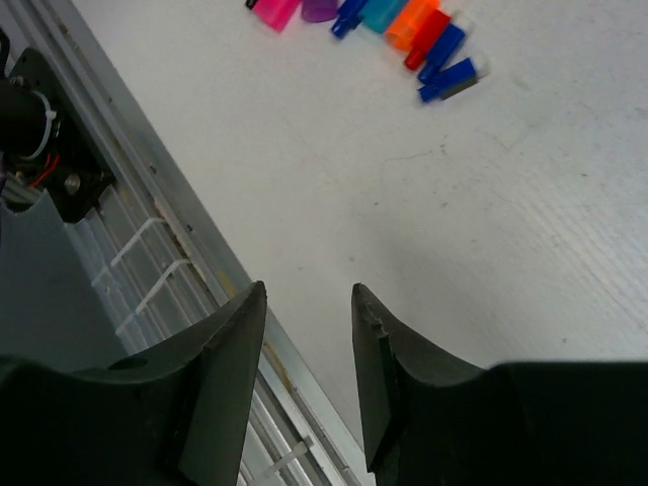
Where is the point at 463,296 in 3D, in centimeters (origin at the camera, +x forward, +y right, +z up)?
(22.6, 7.9, -2.7)

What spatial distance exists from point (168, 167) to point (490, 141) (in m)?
0.252

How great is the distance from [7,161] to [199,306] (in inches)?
10.63

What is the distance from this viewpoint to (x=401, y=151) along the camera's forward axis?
9.68 inches

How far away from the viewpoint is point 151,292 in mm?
330

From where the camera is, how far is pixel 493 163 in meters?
0.223

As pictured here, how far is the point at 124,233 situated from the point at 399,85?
26.3cm

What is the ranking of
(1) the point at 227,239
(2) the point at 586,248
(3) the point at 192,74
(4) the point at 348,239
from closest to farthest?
(2) the point at 586,248 < (4) the point at 348,239 < (1) the point at 227,239 < (3) the point at 192,74

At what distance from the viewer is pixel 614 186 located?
198 mm

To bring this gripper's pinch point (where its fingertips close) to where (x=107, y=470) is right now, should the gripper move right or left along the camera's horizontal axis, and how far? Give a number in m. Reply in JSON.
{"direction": "left", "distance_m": 0.021}

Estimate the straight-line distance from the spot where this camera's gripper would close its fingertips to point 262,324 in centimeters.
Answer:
2.2

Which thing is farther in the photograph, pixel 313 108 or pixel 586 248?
pixel 313 108

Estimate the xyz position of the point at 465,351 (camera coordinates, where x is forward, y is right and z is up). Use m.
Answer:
(0.224, 0.080, -0.058)

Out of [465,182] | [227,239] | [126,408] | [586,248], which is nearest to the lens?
[126,408]

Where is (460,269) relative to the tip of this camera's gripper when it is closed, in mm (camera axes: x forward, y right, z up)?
(78, 84, 5)

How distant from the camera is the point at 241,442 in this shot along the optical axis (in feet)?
0.371

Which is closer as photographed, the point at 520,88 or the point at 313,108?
the point at 520,88

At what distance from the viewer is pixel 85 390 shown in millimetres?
43

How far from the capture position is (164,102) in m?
0.334

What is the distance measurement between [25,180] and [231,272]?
26.0 cm

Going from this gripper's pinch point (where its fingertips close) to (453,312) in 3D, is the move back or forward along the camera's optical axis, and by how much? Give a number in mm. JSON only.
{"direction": "forward", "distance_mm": 78}

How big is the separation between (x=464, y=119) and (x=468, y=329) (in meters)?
0.121

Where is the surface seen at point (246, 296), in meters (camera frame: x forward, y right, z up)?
(0.127, -0.025, -0.015)

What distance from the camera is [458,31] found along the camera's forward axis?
0.730ft

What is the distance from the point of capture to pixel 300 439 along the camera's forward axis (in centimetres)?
27.3

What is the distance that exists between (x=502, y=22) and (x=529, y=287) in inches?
5.94

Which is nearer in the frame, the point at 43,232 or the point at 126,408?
the point at 126,408
